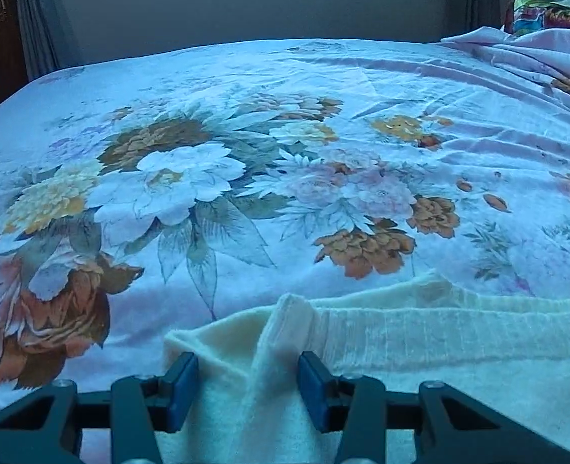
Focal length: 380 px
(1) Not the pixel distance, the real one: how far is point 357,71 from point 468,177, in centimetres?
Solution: The straight-line distance between point 357,71 and point 468,177 is 33.7 cm.
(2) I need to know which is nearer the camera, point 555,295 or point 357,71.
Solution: Between point 555,295 and point 357,71, the one closer to the camera is point 555,295.
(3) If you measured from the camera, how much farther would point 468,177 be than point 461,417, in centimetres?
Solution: The offset in depth of point 468,177 relative to point 461,417 is 22.0 cm.
